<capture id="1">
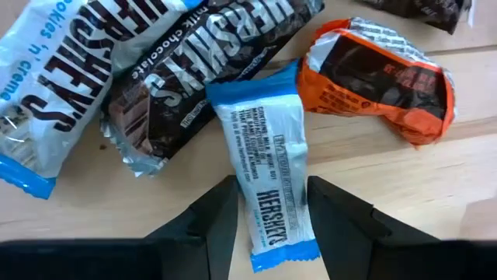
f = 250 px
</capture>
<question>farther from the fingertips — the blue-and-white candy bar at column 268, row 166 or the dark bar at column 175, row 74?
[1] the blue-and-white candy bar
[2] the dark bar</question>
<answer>[2]</answer>
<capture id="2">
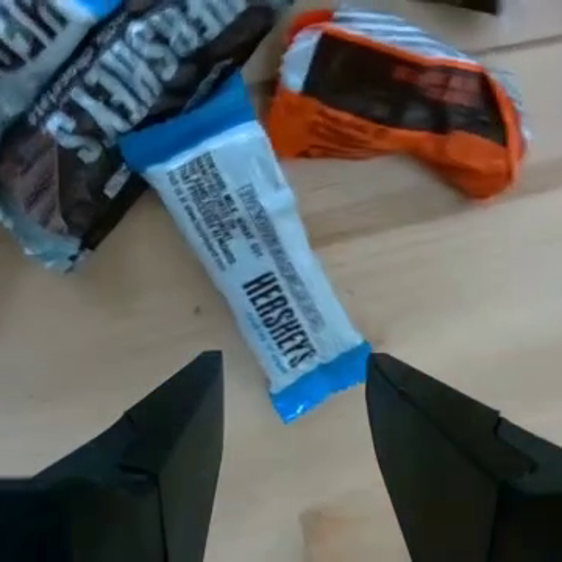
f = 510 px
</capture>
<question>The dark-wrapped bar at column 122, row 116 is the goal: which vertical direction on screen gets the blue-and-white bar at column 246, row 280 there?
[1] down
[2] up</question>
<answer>[2]</answer>
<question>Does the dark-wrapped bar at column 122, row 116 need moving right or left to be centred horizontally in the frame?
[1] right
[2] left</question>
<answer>[1]</answer>
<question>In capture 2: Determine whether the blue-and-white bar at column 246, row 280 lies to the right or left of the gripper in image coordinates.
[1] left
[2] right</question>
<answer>[1]</answer>
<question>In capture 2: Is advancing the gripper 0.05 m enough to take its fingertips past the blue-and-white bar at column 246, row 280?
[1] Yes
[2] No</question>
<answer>[1]</answer>
